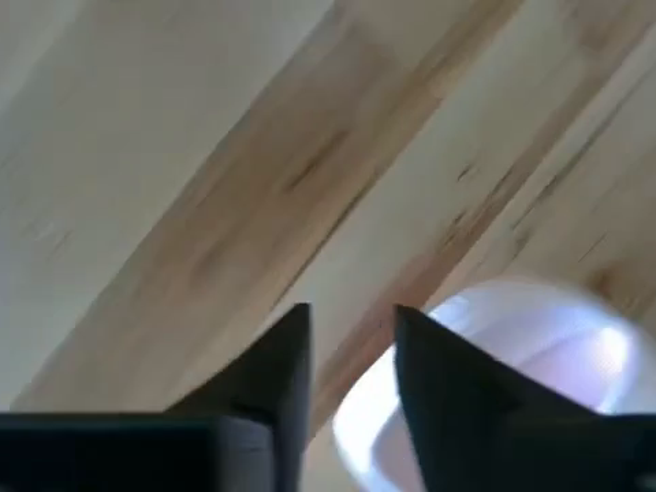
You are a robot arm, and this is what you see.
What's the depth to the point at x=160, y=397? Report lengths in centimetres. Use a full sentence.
Measured from the camera, the point at x=160, y=397 is 13.5 cm away.
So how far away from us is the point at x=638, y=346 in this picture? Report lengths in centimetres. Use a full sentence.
From the lens, the point at x=638, y=346 is about 19.7 cm away.
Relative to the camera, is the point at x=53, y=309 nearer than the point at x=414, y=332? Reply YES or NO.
NO.
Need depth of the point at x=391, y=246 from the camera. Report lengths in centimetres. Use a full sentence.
In this image, the depth of the point at x=391, y=246 is roughly 14.6 cm.
